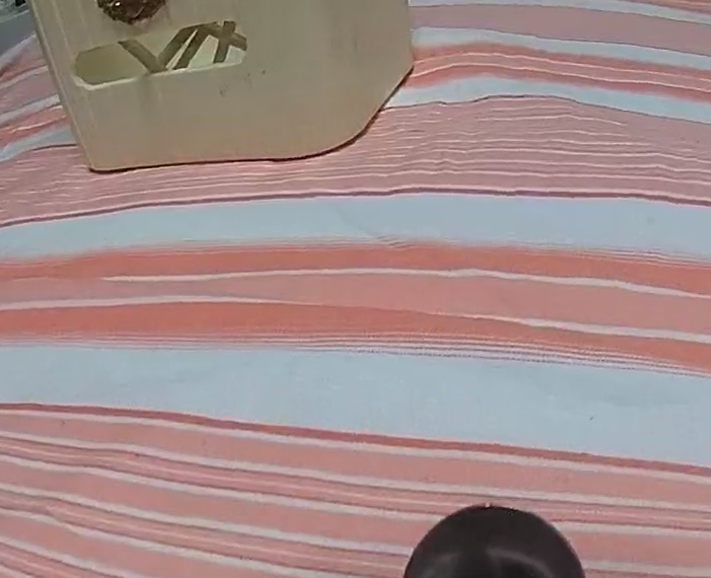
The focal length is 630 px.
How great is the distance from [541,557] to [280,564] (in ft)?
0.198

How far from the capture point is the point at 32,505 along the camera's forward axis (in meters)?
0.151

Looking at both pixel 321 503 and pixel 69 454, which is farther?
pixel 69 454

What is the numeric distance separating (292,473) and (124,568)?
49mm

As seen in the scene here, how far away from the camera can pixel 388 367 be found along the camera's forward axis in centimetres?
16.4

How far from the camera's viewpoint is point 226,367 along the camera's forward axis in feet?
0.576

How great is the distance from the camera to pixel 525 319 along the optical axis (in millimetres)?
168

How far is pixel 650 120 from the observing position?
0.823ft

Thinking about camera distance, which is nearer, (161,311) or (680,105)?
(161,311)

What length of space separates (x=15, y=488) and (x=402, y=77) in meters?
0.254

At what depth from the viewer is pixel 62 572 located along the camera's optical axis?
0.441 ft

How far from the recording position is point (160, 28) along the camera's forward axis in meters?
0.241

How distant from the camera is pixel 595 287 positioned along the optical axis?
17.4 centimetres

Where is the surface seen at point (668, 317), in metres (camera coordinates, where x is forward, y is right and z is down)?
(0.160, 0.087, 0.005)

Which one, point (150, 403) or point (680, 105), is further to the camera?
point (680, 105)

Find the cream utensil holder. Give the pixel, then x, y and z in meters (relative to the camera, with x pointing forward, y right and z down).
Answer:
[230,31], at (0.244, -0.055, -0.110)

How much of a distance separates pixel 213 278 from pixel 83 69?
0.145 m

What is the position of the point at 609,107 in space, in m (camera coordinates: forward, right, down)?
(0.264, 0.111, -0.089)
